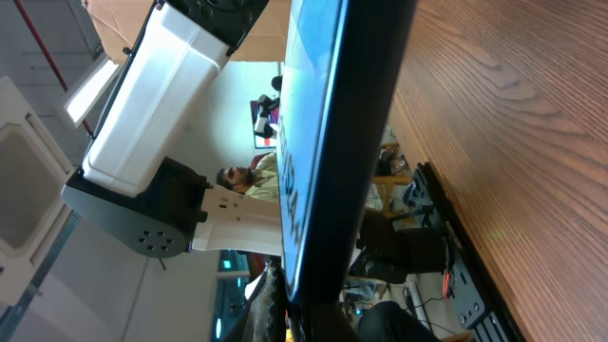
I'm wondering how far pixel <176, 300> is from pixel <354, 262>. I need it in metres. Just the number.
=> 4.31
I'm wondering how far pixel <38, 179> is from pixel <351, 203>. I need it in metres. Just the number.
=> 2.71
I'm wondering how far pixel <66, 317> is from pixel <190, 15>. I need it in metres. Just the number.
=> 3.46
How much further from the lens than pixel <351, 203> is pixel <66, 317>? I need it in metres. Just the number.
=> 2.61
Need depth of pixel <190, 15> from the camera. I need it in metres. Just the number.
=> 0.20
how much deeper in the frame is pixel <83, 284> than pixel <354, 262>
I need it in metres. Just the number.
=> 2.60
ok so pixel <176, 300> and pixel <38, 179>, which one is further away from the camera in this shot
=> pixel <176, 300>
